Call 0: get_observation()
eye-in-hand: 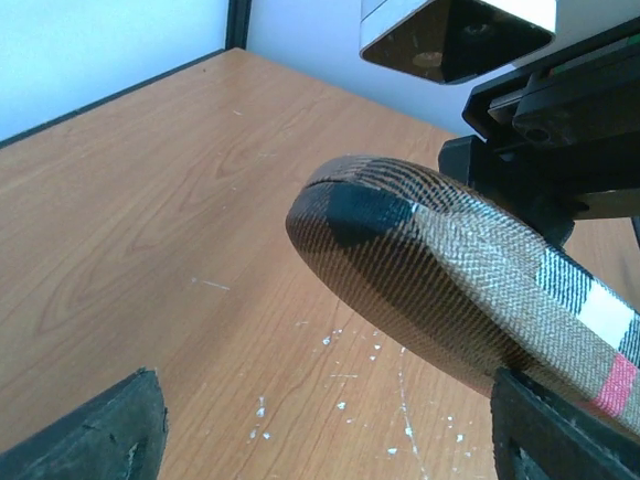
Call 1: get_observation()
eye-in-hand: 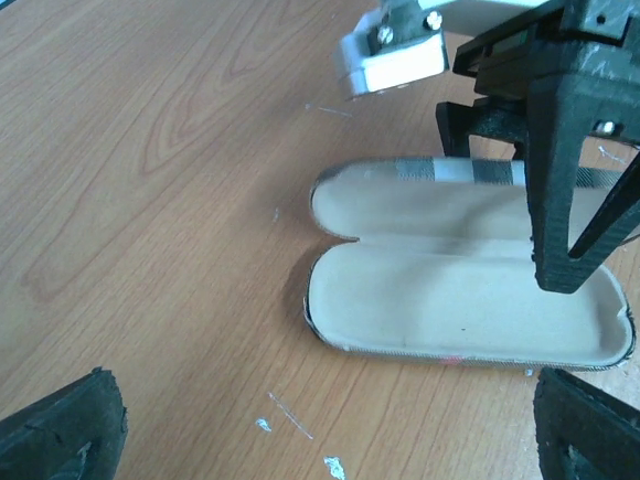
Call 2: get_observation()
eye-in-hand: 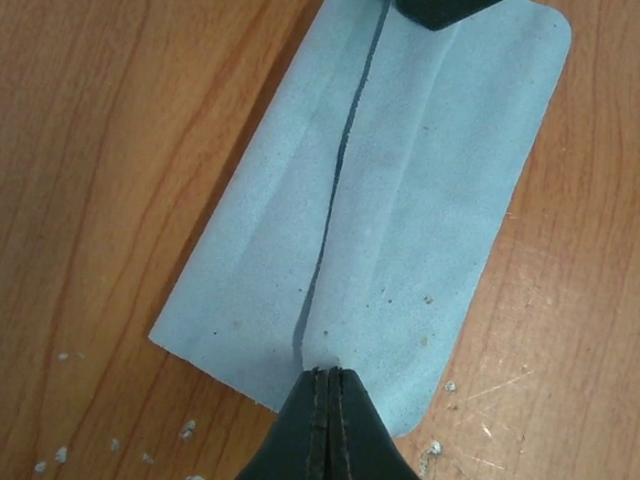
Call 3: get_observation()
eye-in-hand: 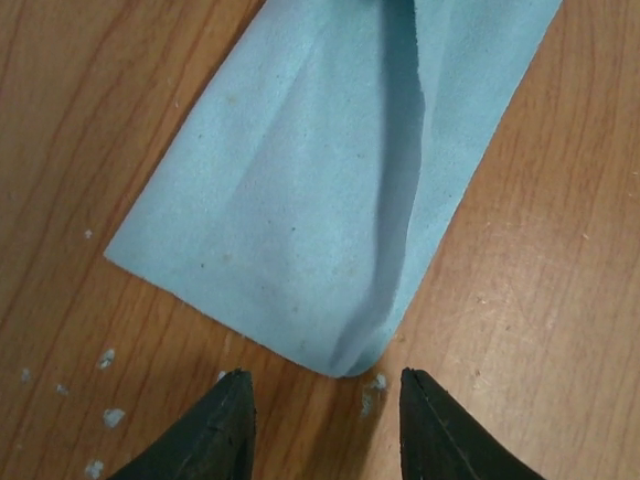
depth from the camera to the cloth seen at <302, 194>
Roughly 10.7 cm.
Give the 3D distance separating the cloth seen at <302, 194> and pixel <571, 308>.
Roughly 7.5 cm.
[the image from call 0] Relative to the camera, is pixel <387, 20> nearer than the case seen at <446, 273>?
No.
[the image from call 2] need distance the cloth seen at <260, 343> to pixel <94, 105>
Roughly 7.9 cm.
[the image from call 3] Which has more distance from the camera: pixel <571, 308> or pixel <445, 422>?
Pixel <571, 308>.
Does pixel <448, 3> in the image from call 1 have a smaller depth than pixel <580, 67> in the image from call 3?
No.
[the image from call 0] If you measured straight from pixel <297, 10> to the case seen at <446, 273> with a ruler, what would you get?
Roughly 79.7 cm.
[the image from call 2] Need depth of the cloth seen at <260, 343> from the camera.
Roughly 11.3 cm.
